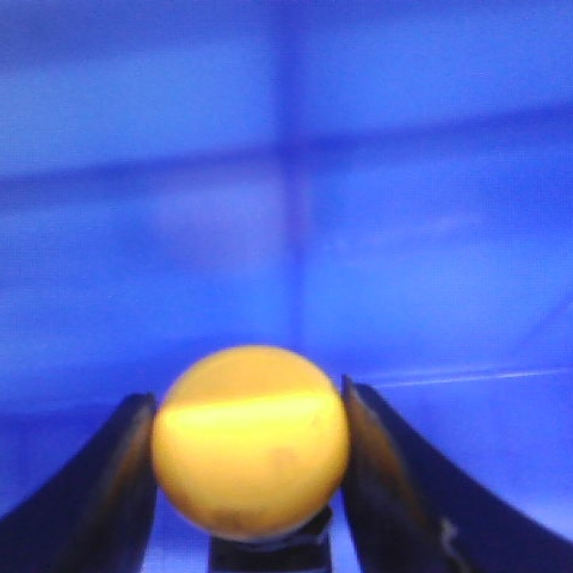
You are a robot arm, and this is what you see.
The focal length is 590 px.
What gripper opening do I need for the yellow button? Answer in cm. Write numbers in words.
Three centimetres
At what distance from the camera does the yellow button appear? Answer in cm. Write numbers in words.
Nine centimetres
